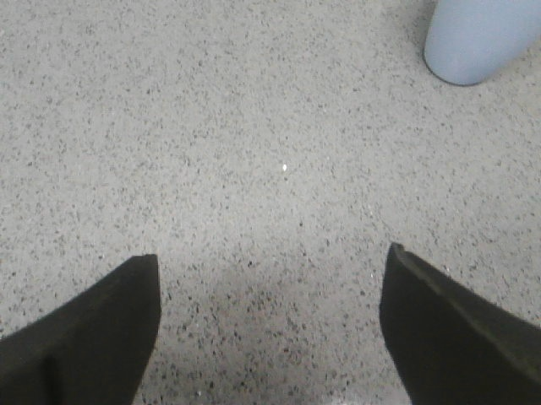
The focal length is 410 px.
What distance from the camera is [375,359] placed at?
0.755 ft

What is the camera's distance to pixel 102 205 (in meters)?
0.254

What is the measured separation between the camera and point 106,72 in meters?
0.297

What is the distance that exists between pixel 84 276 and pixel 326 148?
0.561ft

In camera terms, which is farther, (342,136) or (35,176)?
(342,136)

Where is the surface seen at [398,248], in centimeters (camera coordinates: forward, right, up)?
(11.2, 3.4, -1.7)

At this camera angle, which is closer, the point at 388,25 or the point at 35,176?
the point at 35,176

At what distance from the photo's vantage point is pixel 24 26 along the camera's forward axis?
1.013ft

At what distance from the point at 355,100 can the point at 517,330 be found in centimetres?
25.0

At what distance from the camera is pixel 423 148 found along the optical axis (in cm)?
29.3

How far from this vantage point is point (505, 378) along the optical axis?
66mm

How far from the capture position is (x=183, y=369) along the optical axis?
8.64 inches

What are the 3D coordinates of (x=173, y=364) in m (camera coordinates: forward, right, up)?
(0.220, -0.051, -0.096)

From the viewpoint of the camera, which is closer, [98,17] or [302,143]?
[302,143]

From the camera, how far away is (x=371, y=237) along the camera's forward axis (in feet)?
0.855

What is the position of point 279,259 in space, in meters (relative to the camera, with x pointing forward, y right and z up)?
(0.249, 0.005, -0.046)

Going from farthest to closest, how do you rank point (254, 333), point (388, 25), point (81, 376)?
point (388, 25) > point (254, 333) > point (81, 376)

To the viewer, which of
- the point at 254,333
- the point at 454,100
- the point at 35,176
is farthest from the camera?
the point at 454,100

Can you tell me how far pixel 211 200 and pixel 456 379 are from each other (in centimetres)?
19.9

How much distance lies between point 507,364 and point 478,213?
231mm

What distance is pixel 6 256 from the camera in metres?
0.236

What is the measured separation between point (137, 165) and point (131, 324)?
0.611ft

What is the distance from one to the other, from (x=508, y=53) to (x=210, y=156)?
8.28 inches
